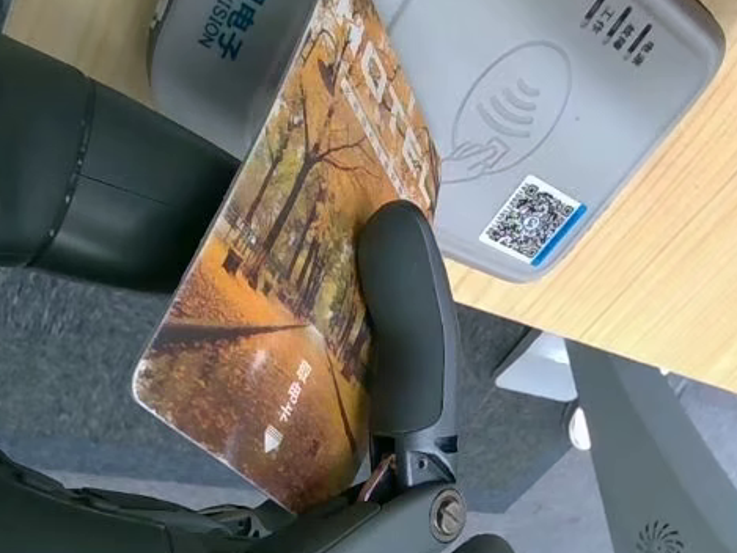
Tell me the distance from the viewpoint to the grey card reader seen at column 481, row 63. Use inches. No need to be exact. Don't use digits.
six inches
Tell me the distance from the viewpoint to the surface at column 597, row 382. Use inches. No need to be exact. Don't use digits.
fifty inches
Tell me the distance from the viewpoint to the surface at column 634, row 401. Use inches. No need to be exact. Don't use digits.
forty-eight inches
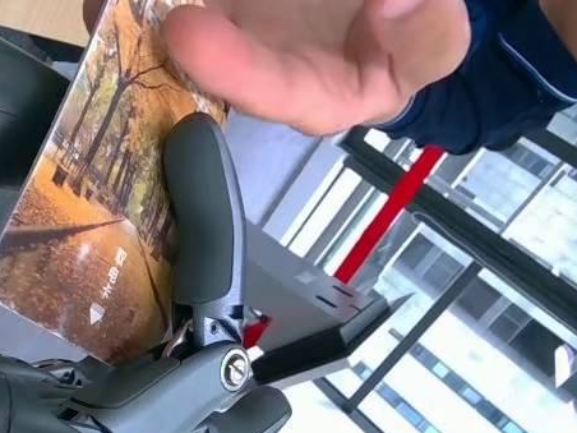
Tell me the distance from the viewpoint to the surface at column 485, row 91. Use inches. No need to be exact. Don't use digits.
twenty-five inches
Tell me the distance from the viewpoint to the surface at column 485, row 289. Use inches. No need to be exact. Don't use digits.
one hundred thirty-one inches
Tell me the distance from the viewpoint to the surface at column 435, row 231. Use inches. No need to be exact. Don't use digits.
one hundred thirty-four inches
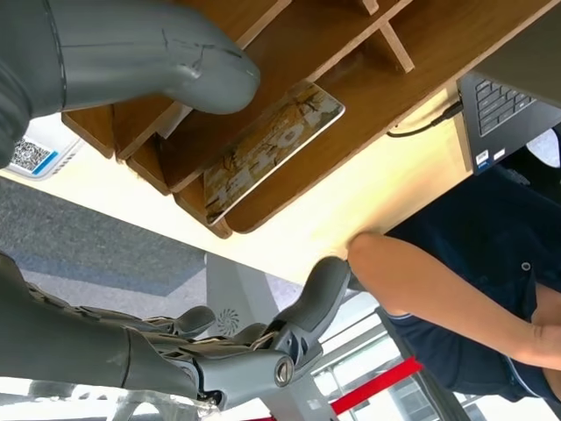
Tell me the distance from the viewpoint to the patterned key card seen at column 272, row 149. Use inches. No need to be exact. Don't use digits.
five inches
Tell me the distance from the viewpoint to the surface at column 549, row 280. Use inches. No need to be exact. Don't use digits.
twenty-three inches
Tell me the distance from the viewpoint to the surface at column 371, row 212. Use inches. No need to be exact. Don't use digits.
twenty inches
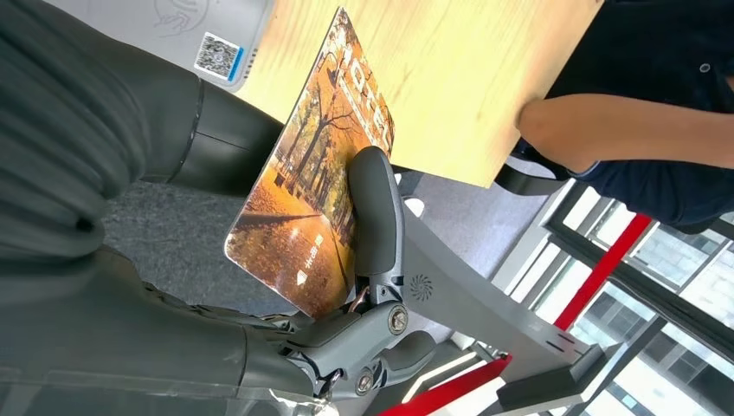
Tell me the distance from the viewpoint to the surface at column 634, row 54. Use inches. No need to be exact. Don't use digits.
twenty-four inches
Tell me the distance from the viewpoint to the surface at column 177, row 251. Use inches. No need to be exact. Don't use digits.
forty-eight inches
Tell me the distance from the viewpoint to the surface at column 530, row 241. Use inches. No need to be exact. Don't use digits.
one hundred twenty-five inches
